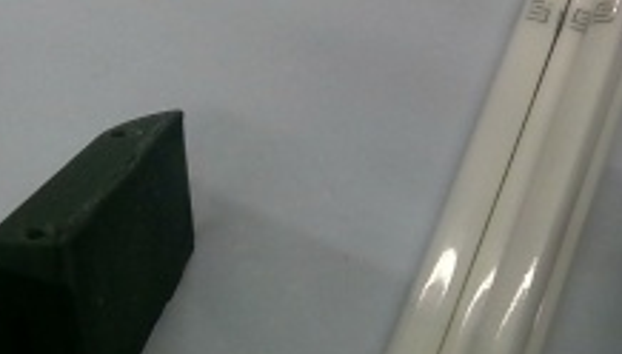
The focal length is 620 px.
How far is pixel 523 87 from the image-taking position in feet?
0.342

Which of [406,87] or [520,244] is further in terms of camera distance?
[406,87]

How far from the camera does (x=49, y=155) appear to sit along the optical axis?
115 mm

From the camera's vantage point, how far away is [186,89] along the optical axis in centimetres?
11.7

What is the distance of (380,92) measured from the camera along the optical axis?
0.372 ft

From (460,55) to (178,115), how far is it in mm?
56

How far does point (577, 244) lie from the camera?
100 mm

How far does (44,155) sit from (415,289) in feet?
0.227

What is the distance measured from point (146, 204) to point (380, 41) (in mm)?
59

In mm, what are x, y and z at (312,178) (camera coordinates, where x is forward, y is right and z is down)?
(109, 1, 0)

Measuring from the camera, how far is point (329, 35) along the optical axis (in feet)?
0.391

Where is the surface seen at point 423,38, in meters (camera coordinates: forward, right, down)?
(0.117, 0.022, -0.027)

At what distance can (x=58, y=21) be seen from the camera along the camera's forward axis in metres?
0.126

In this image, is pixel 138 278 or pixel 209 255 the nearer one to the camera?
pixel 138 278

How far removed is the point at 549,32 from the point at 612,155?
0.025 m

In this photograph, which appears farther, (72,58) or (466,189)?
(72,58)

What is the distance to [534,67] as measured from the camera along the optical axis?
0.346 ft

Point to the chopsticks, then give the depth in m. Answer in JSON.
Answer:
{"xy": [549, 241], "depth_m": 0.092}
